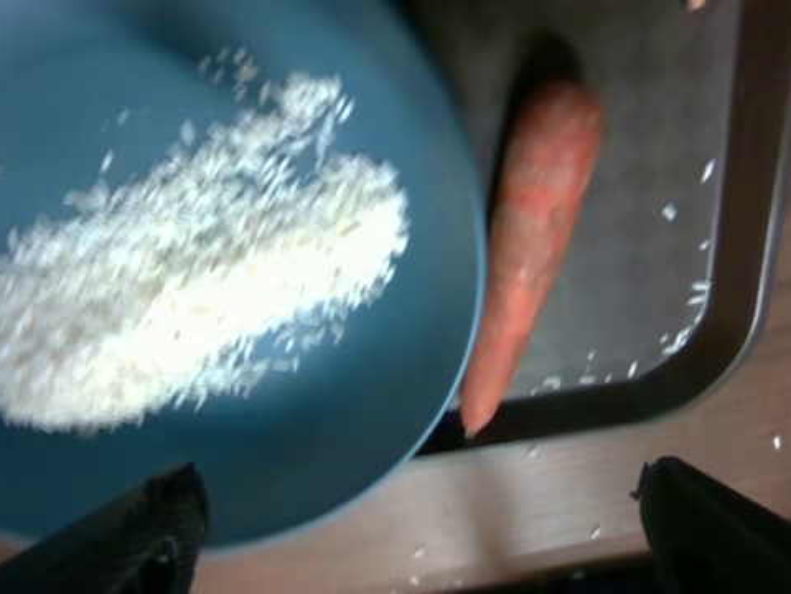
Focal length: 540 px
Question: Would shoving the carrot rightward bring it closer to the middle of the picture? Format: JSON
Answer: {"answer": "no"}

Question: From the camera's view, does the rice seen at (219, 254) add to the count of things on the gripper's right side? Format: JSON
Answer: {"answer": "no"}

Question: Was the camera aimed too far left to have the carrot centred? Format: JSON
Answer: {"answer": "yes"}

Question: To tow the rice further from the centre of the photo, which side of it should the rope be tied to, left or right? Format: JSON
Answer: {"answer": "left"}

